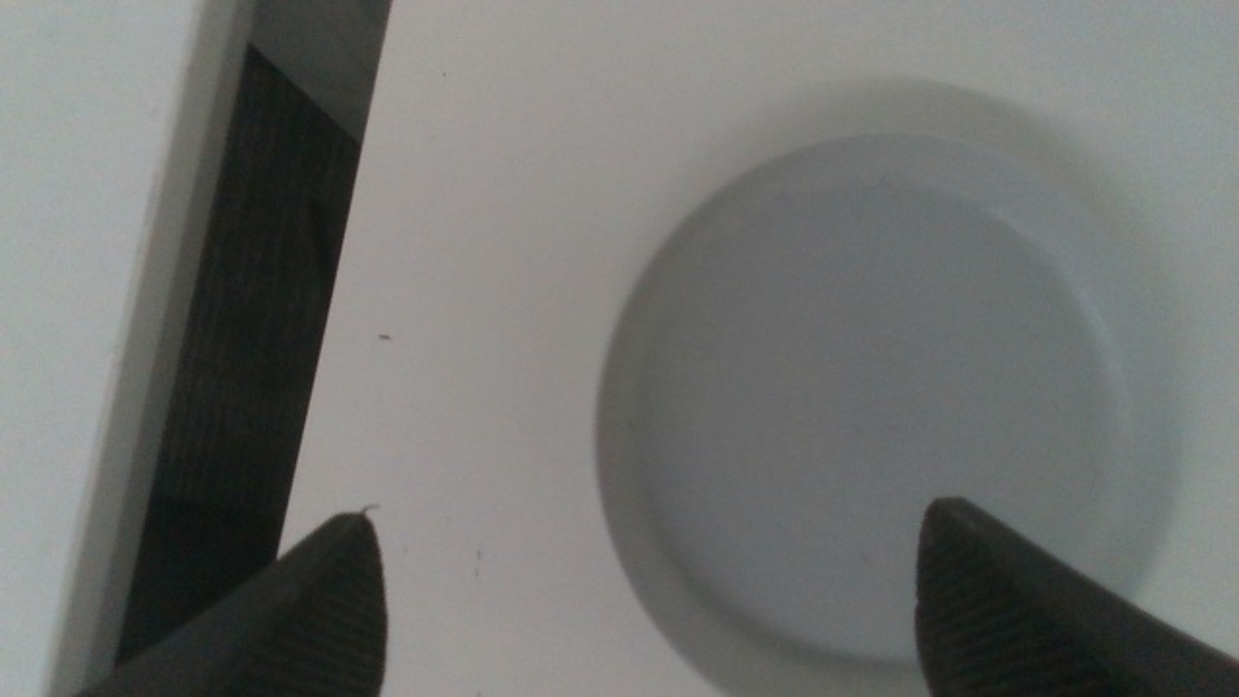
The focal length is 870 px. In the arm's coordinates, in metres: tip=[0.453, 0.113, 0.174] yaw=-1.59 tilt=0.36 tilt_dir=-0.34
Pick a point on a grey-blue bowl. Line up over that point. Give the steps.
Grey-blue bowl: at (891, 395)
Going straight down, the gripper lands at: (580, 421)
Offset right in the image ≈ 0.103 m
Offset up in the image ≈ 0.003 m
Image right, in the arm's axes = (cos(yaw), sin(yaw)) = (cos(-1.59), sin(-1.59)) = (-0.019, -1.000)
Image up, in the arm's axes = (-sin(yaw), cos(yaw)) = (1.000, -0.019)
Move = offset right * image right + offset up * image up = 0.103 * (-0.019, -1.000) + 0.003 * (1.000, -0.019) = (0.001, -0.103) m
Goal = tip + move = (0.453, 0.113) + (0.001, -0.103) = (0.454, 0.010) m
Distance to move = sqrt(0.001^2 + (-0.103)^2) = 0.103 m
Lined up before the move (within 0.02 m)? 0.103 >= 0.02, so no
